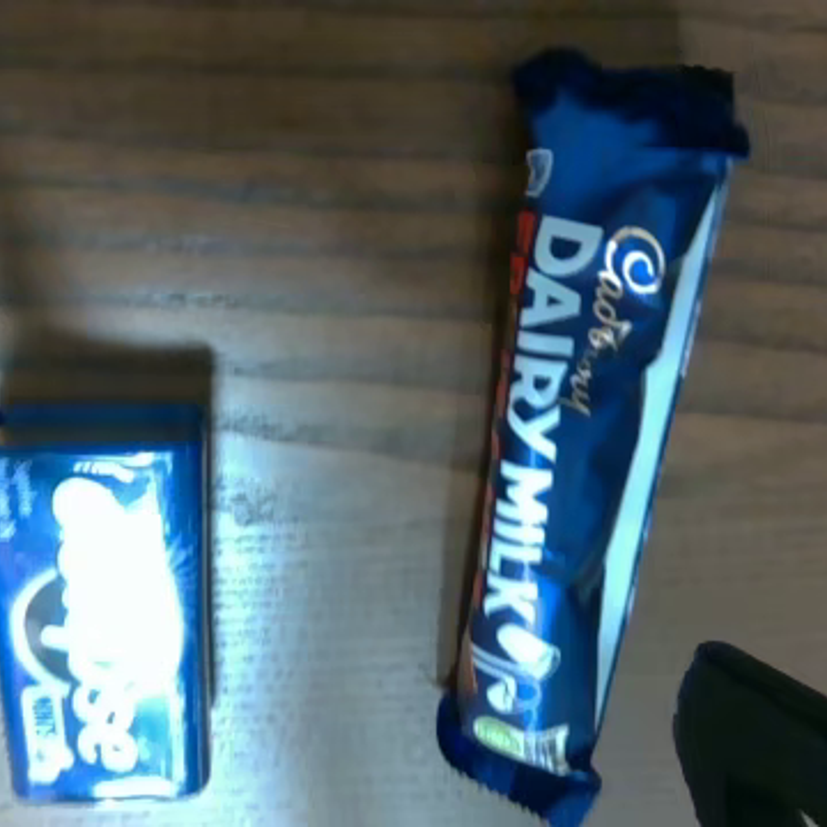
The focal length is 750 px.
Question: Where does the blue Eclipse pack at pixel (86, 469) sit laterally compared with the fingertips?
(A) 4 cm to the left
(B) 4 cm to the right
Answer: (A)

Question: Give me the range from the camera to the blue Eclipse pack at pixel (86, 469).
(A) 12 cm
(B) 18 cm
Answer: (A)

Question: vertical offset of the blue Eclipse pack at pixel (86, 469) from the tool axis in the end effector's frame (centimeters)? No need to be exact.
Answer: 1 cm up

